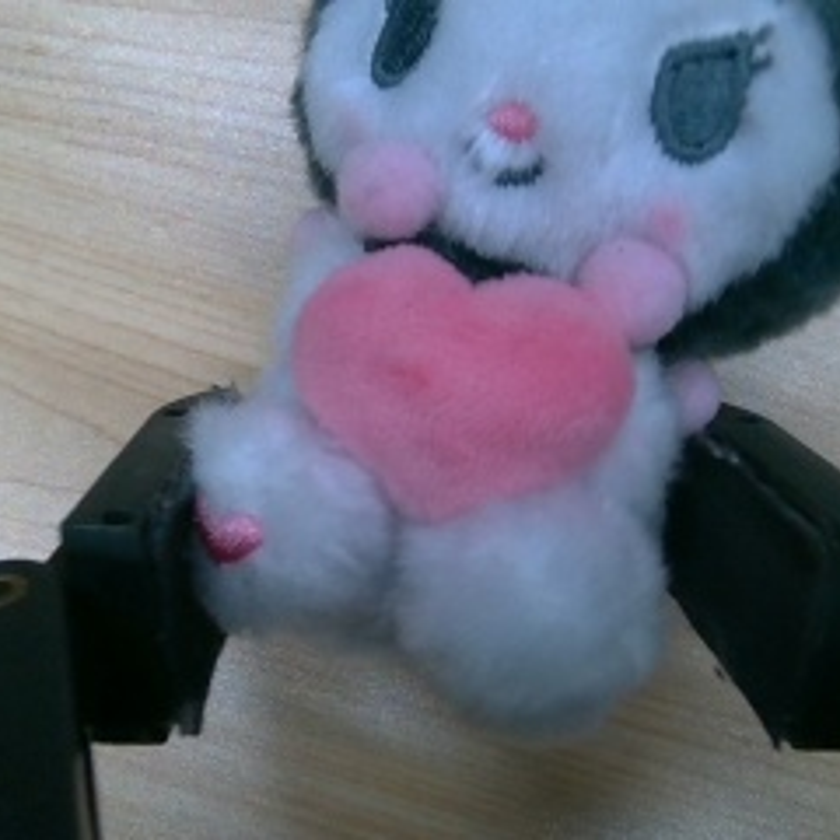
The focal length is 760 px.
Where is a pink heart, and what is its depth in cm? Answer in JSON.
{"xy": [467, 379], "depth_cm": 6.2}
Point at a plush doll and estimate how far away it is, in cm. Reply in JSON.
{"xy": [621, 173], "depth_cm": 7.6}
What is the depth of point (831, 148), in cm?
7.4
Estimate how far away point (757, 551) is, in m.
0.075
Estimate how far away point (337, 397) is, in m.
0.066
